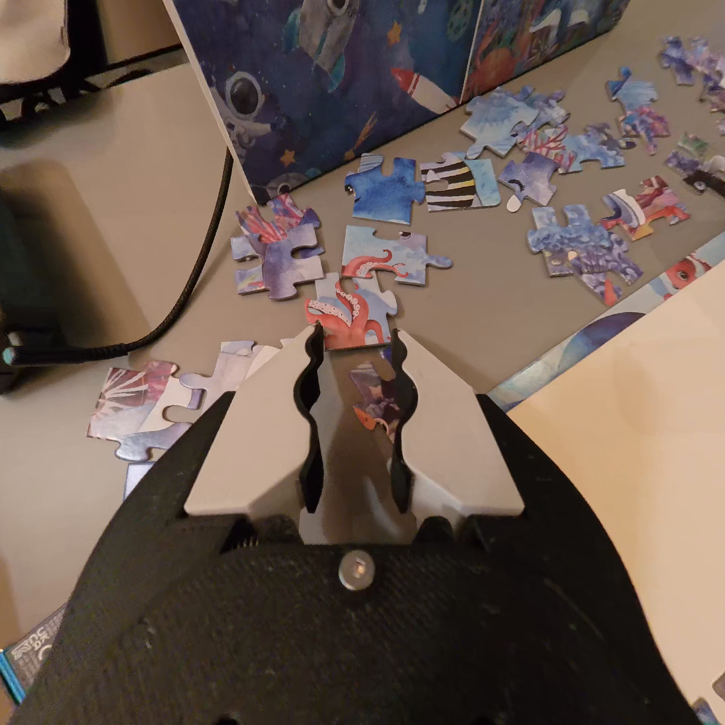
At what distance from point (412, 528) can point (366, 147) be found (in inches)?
8.44

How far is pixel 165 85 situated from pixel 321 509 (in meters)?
0.270

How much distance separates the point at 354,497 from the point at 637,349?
0.570 ft

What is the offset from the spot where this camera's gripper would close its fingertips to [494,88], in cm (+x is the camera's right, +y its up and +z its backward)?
(9.0, 17.3, -5.5)

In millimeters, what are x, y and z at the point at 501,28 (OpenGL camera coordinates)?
(80, 193, -176)

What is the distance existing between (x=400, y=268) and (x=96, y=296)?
0.531 feet

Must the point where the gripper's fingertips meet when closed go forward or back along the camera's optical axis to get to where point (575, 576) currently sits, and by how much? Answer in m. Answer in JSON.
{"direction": "back", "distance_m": 0.099}

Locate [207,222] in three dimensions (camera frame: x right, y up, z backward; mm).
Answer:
(-88, 80, -172)

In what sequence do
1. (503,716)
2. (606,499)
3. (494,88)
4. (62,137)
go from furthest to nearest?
1. (494,88)
2. (62,137)
3. (606,499)
4. (503,716)

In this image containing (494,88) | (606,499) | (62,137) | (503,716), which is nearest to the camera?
(503,716)

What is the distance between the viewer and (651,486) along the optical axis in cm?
15.2

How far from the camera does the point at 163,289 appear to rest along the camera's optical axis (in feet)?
0.531

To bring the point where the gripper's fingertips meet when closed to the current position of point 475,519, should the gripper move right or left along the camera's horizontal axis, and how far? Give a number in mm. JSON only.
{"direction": "right", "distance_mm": 23}

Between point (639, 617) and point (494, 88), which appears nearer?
point (639, 617)

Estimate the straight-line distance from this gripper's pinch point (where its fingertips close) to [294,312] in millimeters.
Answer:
40

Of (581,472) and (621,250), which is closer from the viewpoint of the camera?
(581,472)

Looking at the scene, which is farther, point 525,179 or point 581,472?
point 525,179

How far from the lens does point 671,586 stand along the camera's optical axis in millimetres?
141

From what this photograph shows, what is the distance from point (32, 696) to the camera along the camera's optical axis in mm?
41

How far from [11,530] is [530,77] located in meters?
0.392

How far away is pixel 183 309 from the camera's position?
0.160 meters

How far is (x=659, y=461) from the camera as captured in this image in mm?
155

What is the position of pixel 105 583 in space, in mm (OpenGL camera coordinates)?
(-44, -37, -52)

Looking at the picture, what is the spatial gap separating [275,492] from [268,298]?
0.397 ft

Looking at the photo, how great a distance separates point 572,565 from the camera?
0.178ft

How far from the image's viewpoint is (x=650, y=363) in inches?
6.59

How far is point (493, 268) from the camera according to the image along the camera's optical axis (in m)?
0.177
